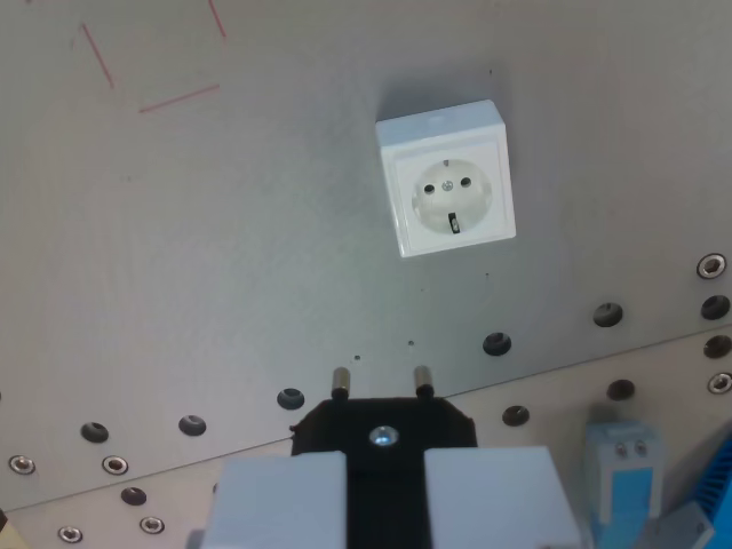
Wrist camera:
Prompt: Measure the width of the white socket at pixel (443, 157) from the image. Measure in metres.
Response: ~0.060 m.

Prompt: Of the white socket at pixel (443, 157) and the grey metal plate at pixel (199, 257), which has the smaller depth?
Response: The white socket.

